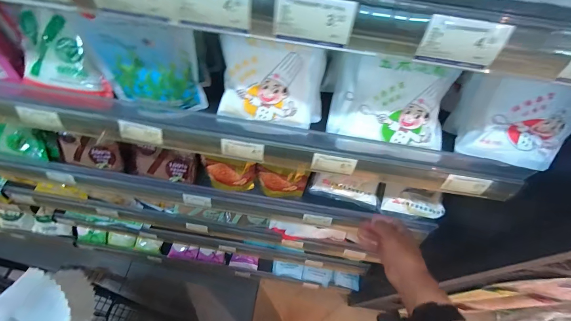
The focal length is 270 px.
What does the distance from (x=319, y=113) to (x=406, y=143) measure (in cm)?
13.5

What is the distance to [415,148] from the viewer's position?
1.296 ft

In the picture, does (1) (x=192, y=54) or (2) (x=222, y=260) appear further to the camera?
(2) (x=222, y=260)

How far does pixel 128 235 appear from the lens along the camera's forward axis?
112.7cm

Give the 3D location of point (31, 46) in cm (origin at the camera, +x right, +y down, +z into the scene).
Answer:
(-36.6, -16.4, 39.3)

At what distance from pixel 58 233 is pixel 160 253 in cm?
42.7

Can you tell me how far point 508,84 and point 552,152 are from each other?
13.8cm

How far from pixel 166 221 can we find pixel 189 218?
9.0 centimetres

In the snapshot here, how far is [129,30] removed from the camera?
311 mm

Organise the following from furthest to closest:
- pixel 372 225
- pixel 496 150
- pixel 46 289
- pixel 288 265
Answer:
pixel 288 265, pixel 372 225, pixel 496 150, pixel 46 289

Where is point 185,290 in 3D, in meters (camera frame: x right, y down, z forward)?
(-0.426, 0.556, 1.164)

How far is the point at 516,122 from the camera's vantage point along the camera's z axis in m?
0.355

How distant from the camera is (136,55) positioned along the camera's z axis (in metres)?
0.338

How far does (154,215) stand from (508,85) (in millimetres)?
883

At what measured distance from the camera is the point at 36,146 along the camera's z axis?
62.7 cm

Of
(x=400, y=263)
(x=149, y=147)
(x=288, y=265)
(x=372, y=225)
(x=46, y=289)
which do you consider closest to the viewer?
(x=46, y=289)

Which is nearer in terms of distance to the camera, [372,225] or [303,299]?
[372,225]

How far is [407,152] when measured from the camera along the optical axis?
1.313 ft

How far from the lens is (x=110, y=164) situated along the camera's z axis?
0.597 m

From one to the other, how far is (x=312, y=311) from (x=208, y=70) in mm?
1131

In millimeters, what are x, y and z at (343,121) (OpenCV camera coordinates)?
(87, -59, 407)

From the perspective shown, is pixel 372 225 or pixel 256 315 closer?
pixel 372 225

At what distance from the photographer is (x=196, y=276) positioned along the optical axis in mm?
1179
